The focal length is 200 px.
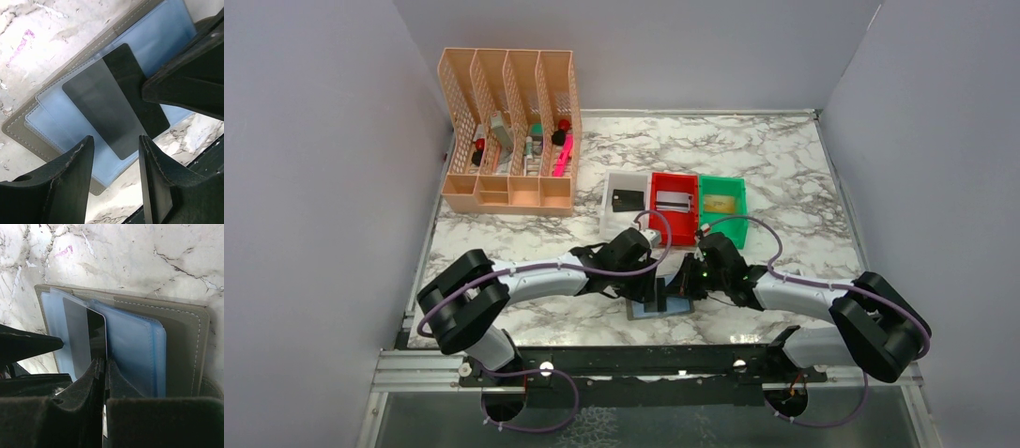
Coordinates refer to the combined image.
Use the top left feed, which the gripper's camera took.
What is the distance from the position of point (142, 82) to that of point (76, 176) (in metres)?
0.09

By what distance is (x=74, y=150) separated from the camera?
0.367ft

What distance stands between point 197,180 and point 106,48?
106 mm

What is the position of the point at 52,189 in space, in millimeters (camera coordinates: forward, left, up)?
(62, 18, -23)

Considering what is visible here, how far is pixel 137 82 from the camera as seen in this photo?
153 mm

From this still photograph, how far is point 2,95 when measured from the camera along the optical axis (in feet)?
0.44

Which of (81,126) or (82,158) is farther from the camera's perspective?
(81,126)

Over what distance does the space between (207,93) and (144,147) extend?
0.06m

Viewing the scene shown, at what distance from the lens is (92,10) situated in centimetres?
13.7

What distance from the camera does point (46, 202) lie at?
2.25 inches

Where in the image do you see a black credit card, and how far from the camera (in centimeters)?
[114,103], 15.4 centimeters

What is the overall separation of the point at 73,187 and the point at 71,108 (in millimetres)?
71

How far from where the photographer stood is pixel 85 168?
4.49 inches

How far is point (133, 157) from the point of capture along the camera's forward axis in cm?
18.2

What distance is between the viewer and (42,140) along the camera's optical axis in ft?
0.51

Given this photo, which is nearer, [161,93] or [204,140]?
[161,93]

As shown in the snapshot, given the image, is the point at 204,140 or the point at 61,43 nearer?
the point at 61,43

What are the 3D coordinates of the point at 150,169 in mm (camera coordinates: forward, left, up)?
(85, -17, -24)
